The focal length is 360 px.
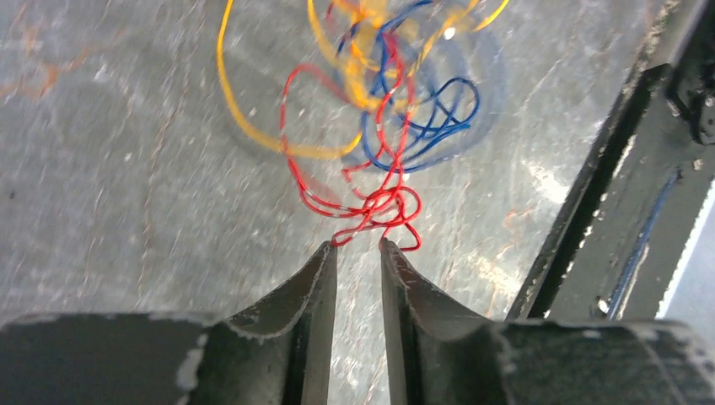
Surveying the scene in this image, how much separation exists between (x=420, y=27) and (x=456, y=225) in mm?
129

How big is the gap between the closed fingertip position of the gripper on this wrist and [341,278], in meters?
0.070

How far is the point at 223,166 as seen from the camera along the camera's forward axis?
0.188m

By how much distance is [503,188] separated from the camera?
0.256 meters

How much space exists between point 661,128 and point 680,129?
2.5cm

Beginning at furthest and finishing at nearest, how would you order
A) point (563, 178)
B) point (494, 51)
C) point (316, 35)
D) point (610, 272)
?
1. point (610, 272)
2. point (563, 178)
3. point (494, 51)
4. point (316, 35)

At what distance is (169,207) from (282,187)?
0.057 metres

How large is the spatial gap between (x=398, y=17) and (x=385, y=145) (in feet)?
0.260

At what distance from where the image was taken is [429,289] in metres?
0.098

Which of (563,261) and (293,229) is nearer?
(293,229)

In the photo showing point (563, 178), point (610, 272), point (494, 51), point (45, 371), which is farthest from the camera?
point (610, 272)

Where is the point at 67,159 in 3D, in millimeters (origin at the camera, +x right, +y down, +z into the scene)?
(-135, -20, 164)

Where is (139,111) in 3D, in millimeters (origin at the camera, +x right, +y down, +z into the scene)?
(-108, -44, 173)

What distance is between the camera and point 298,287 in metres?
0.105

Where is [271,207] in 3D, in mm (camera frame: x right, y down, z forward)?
(-50, 2, 198)

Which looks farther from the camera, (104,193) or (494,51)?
(494,51)

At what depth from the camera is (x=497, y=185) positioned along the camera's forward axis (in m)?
0.253

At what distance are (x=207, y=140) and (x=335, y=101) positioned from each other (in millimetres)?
72

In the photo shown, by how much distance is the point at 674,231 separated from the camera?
12.68 inches

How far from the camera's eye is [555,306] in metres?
0.277

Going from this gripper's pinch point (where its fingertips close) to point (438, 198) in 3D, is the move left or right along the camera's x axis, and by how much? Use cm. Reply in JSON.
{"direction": "right", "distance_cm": 5.1}

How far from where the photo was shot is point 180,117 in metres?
0.180

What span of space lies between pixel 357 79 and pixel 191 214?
11.8 centimetres

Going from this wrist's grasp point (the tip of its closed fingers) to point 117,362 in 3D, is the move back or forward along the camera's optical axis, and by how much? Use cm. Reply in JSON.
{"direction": "back", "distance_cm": 11.3}

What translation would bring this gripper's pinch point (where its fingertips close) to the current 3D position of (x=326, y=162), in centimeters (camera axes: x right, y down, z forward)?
(-1.9, -4.3, 5.9)

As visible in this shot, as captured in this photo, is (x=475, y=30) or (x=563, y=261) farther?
(x=563, y=261)

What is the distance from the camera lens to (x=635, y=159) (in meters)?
0.304
